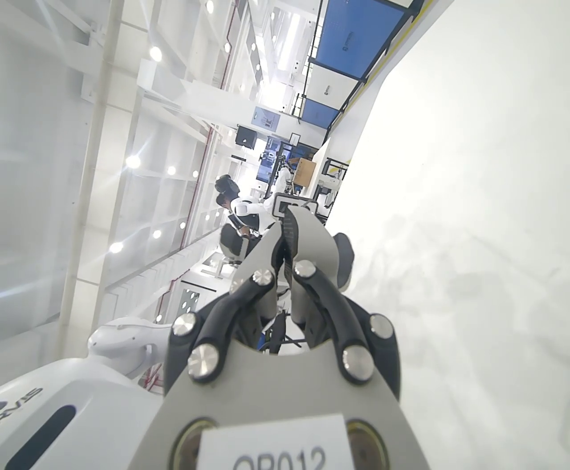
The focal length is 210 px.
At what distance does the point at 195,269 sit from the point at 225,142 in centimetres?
409.3

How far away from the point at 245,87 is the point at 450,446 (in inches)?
301.61

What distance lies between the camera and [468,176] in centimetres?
21.0

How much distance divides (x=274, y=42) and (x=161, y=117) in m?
4.152

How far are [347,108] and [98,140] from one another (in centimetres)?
451.8

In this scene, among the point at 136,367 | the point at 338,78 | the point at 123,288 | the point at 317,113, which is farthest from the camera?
the point at 123,288

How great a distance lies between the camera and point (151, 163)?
468.1cm

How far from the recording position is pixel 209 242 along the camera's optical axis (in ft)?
22.284

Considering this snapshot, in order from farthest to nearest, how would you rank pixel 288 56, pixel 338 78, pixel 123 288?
pixel 288 56
pixel 123 288
pixel 338 78

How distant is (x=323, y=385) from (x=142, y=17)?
5452 mm

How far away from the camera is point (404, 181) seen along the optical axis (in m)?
0.320

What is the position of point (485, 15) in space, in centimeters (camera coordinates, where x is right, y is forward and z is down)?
(23.9, 24.1, -25.5)

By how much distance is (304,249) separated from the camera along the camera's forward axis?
0.107 meters

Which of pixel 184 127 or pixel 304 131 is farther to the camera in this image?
pixel 184 127

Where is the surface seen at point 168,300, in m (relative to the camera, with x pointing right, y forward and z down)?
(-3.642, 6.027, 2.318)

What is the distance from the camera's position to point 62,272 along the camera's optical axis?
375.2 centimetres

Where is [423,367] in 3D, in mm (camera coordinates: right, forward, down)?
(126, 187, 134)

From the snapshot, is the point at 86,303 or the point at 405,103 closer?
the point at 405,103

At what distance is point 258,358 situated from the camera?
0.063 meters

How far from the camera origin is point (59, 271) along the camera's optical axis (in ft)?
12.109

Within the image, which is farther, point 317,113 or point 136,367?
point 317,113

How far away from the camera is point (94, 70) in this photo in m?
3.212

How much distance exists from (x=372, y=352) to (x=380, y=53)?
10.548ft
